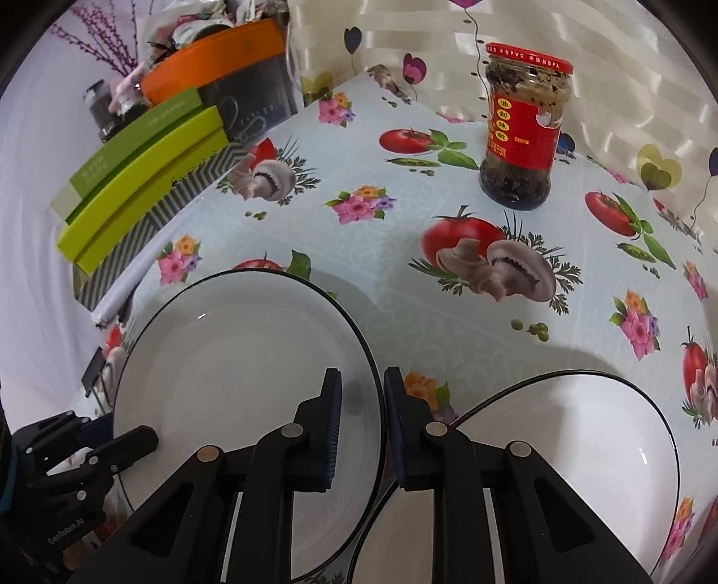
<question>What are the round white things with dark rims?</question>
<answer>Plates or shallow dishes</answer>
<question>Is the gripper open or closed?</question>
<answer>The gripper is slightly open.</answer>
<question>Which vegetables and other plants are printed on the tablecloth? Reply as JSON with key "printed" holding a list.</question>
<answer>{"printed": ["tomatoes", "mushrooms", "flowers", "green leaves", "pea pods"]}</answer>
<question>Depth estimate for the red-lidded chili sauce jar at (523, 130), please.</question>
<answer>14.0 centimeters.</answer>
